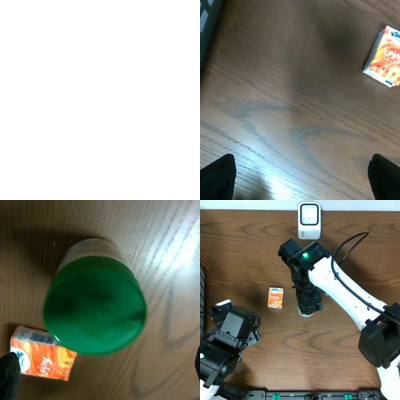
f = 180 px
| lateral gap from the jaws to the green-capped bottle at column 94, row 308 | left by 0.2 in |
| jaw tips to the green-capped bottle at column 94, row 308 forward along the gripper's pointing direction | 0.8 in |
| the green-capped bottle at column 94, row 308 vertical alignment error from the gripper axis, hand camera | up by 0.9 in |
